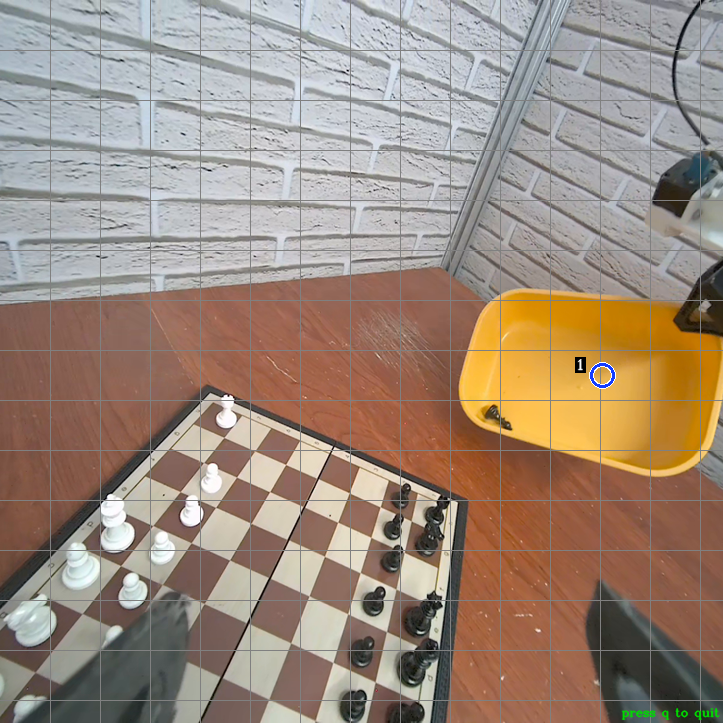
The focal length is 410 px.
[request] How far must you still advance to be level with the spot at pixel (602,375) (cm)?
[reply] about 35 cm
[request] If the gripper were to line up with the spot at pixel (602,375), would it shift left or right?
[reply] right
